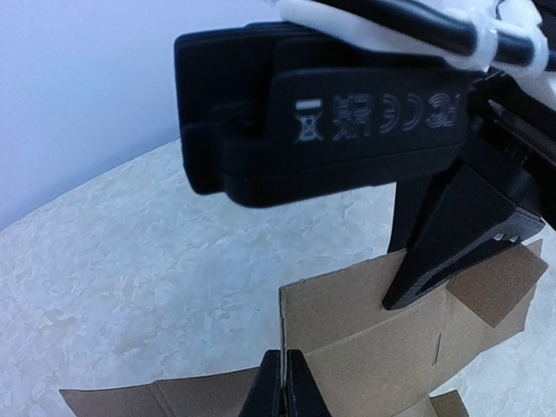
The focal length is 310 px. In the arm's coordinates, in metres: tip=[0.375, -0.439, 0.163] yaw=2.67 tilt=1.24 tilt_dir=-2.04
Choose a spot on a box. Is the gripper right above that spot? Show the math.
Box: at (377, 360)
Where the gripper would land: (282, 360)
Gap right in the image ≈ 0.052 m
Gap up in the image ≈ 0.015 m
Image right, in the arm's axes = (cos(yaw), sin(yaw)) = (cos(2.67), sin(2.67)) = (-0.891, 0.454)
Image up, in the arm's axes = (-sin(yaw), cos(yaw)) = (-0.454, -0.891)
Move = gap right · image right + gap up · image up = 0.052 · (-0.891, 0.454) + 0.015 · (-0.454, -0.891) = (-0.053, 0.010) m
Goal = tip + move = (0.375, -0.439) + (-0.053, 0.010) = (0.322, -0.429) m
Length of the move = √((-0.053)² + 0.010²) = 0.054 m
Lined up (within 0.02 m)? 0.054 ≥ 0.02, so no
